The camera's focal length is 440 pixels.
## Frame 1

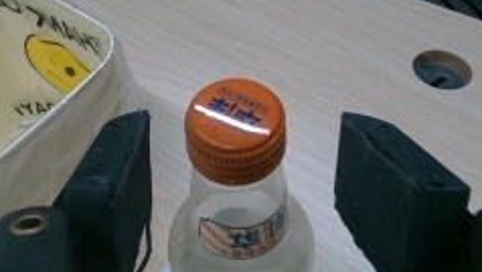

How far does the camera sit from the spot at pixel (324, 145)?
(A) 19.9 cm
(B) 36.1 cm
(B)
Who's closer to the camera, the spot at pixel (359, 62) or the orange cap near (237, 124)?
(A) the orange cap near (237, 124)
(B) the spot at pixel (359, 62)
(A)
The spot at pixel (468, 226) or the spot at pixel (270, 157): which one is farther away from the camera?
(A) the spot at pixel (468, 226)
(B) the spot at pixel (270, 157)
(B)
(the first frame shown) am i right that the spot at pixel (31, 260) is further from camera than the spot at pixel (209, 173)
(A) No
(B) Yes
(A)
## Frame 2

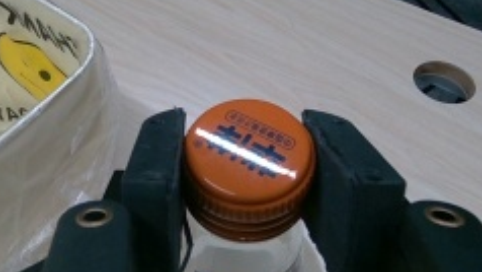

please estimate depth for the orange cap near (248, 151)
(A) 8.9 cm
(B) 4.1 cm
(A)
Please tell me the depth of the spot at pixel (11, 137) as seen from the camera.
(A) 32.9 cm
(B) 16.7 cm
(B)
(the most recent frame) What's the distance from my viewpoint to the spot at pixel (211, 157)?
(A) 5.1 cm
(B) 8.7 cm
(B)
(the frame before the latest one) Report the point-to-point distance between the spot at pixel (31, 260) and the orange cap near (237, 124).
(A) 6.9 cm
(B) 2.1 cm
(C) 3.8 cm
(A)
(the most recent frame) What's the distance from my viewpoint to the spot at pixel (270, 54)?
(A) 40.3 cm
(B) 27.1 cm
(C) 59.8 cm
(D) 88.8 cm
(A)
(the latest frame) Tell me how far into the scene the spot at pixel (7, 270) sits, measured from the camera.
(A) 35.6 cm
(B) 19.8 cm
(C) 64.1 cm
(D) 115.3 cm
(B)
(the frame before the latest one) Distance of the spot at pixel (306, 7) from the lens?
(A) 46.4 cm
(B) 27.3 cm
(A)
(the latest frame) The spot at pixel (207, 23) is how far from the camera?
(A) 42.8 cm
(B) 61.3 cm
(A)
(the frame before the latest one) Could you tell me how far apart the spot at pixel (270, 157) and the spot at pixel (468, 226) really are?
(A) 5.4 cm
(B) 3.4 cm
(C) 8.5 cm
(A)
